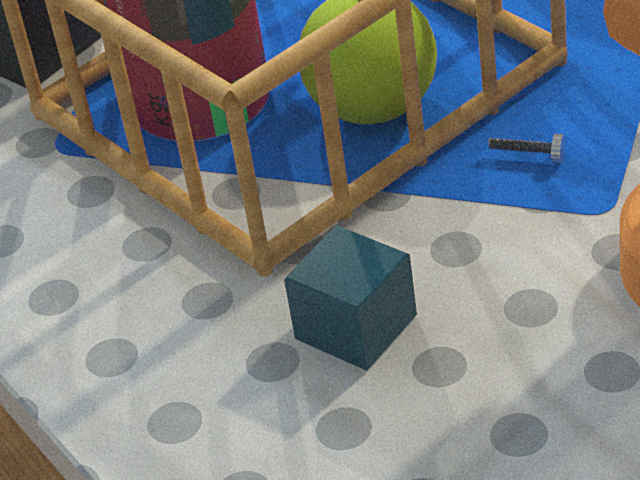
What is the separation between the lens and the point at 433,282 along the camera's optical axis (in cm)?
85.5

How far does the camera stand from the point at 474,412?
794 millimetres

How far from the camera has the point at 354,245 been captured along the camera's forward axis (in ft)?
2.693

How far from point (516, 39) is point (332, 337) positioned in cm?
23.4

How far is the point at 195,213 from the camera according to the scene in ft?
2.916

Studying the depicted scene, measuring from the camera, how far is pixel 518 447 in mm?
777

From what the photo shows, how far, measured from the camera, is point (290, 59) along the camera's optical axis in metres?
0.812

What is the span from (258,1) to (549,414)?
34.6cm

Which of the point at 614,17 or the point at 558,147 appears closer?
the point at 614,17

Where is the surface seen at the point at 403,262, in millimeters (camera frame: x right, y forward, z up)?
(36, 812, -10)

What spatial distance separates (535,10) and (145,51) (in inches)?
10.13

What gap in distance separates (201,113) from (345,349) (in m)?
0.174

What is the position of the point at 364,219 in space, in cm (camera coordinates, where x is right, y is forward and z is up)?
(2.1, 89.2, 1.0)

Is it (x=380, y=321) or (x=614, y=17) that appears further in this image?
(x=380, y=321)

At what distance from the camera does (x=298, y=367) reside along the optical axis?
32.51 inches

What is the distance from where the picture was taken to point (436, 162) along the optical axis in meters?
0.915

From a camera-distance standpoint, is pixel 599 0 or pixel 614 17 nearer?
pixel 614 17
